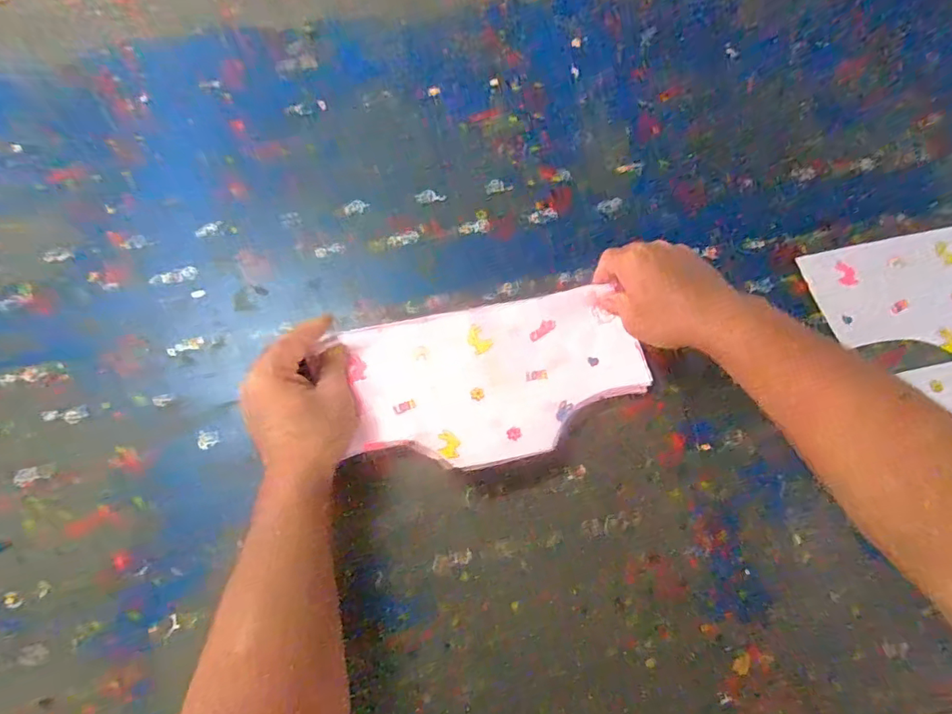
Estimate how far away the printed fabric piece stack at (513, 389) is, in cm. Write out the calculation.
Edges: (357, 411), (645, 356)
Real size ≈ 27.1 cm
Size in pixels = √((645 − 357)² + (411 − 356)²) = 293 px
Focal length ≈ 510 px
Depth = focal length × real size / size in pixels = 510 × 27.1 / 293 = 47.2 cm
